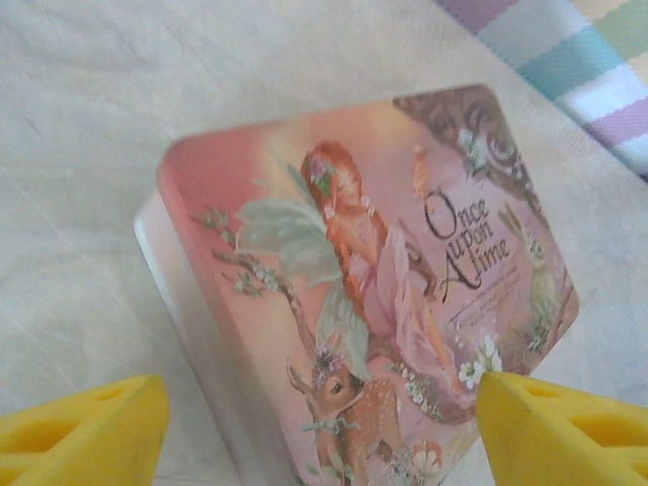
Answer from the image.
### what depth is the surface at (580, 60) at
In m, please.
0.497 meters

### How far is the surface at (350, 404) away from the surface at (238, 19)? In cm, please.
25.9 centimeters

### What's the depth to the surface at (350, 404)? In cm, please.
16.1 centimeters

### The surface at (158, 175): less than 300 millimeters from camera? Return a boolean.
true

